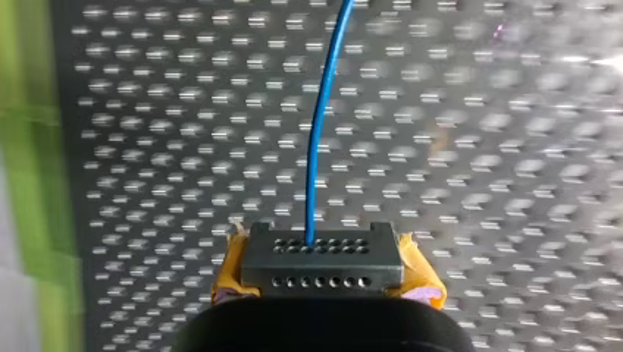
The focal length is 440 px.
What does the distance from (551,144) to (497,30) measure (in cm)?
5.8

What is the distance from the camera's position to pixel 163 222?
28.0 centimetres

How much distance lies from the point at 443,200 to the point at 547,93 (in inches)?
2.68

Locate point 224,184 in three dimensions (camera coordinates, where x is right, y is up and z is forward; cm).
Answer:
(-5.2, 0.3, 25.9)

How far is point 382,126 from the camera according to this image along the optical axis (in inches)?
8.79

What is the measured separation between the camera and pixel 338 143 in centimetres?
23.2

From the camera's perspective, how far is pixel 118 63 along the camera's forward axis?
0.25 metres

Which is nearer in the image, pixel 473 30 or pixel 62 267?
pixel 473 30

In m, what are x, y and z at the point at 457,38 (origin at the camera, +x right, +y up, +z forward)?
(0.066, 0.068, 0.202)

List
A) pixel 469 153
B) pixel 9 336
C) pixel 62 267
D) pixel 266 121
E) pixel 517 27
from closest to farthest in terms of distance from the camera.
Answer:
pixel 517 27 → pixel 469 153 → pixel 266 121 → pixel 62 267 → pixel 9 336

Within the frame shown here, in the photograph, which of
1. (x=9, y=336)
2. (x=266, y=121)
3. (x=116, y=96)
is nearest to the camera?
(x=266, y=121)

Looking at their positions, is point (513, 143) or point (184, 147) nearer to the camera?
point (513, 143)

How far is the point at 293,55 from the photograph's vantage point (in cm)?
22.5

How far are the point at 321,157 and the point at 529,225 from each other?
0.11 meters

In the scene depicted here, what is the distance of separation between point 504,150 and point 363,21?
0.09 m

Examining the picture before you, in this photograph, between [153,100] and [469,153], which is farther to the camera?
[153,100]

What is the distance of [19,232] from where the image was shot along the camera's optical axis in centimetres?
31.8

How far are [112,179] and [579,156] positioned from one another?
26.0 cm

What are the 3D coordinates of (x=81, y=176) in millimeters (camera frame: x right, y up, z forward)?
(-149, 8, 286)

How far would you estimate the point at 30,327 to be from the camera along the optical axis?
0.35 metres

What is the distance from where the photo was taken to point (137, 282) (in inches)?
11.89

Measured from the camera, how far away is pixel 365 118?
224mm

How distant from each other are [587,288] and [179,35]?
0.25m
